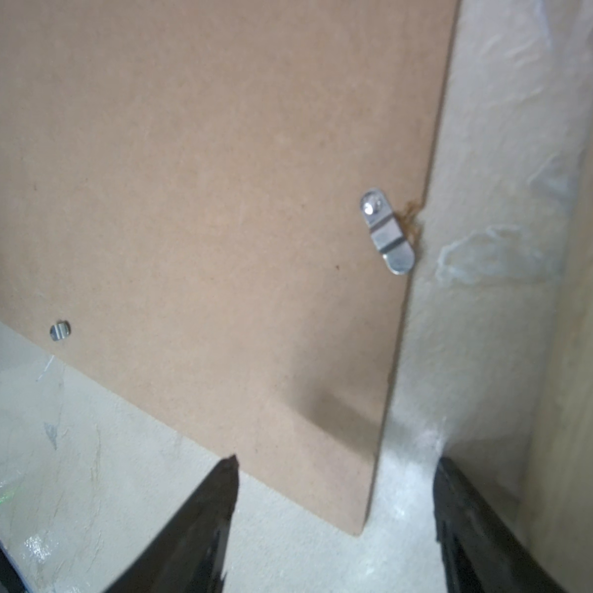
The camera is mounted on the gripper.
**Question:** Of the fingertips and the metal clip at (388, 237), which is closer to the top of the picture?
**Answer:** The metal clip at (388, 237).

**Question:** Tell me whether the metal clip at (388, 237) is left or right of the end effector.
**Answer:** Right.

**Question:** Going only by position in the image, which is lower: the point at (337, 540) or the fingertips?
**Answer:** The point at (337, 540).

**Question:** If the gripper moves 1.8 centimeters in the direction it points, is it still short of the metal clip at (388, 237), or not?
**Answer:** Yes.

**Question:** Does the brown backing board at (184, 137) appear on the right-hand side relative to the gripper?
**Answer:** No.

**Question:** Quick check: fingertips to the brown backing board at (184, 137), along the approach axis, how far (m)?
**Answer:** 0.070 meters.

